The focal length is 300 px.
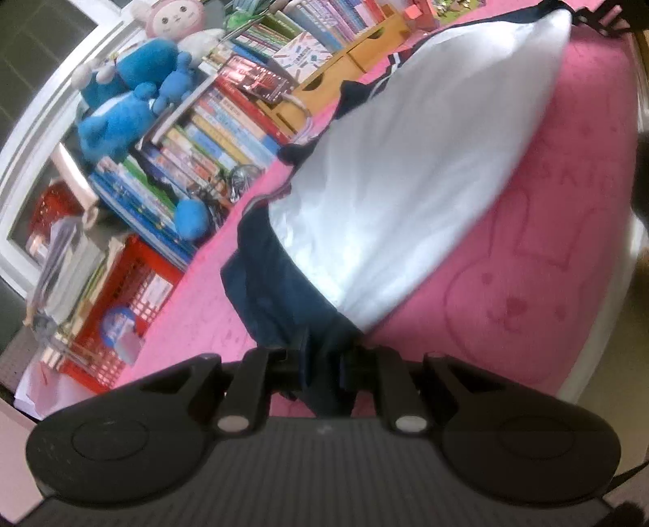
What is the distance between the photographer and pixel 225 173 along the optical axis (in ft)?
1.90

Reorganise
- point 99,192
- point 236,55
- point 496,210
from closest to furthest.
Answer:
1. point 496,210
2. point 99,192
3. point 236,55

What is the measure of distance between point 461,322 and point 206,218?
510 mm

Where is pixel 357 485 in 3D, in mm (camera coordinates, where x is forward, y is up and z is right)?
(42, -39, 6)

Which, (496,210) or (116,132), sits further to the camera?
(116,132)

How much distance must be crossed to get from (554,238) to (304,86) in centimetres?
60.6

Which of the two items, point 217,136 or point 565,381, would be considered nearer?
point 565,381

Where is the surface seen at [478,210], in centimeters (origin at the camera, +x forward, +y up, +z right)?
(13.0, 2.5, 7.4)

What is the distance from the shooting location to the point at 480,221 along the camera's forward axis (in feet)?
0.44

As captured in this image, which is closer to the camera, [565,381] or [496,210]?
[565,381]

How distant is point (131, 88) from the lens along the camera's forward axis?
0.46m

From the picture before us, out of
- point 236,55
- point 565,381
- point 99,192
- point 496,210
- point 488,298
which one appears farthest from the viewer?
point 236,55

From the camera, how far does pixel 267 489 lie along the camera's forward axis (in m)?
0.04

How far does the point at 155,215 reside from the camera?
511 mm

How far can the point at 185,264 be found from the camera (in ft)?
1.80

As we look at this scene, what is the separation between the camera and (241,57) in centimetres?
54.2

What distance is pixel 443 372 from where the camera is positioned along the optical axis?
76 millimetres

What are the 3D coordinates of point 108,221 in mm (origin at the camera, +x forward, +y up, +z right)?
(480, 80, -423)

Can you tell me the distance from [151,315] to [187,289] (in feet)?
0.49

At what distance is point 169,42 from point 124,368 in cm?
70.5

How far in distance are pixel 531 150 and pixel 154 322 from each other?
61.5 cm

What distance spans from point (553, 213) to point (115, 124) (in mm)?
656

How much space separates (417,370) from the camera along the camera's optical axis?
0.09m
